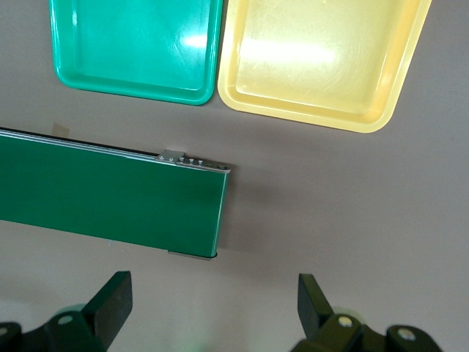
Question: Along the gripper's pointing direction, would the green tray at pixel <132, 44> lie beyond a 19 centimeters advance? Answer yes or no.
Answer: yes

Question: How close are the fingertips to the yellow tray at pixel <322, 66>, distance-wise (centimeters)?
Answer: 37.7 centimeters

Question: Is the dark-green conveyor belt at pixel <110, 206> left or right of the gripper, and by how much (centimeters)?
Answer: 19.0 centimeters to the left

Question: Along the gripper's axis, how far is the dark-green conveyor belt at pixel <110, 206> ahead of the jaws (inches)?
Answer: 11.5 inches

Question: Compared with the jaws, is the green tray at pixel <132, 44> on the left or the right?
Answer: left

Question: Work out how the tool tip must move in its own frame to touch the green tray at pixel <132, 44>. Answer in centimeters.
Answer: 14.9 centimeters to the left, then 23.4 centimeters up, then 30.7 centimeters forward

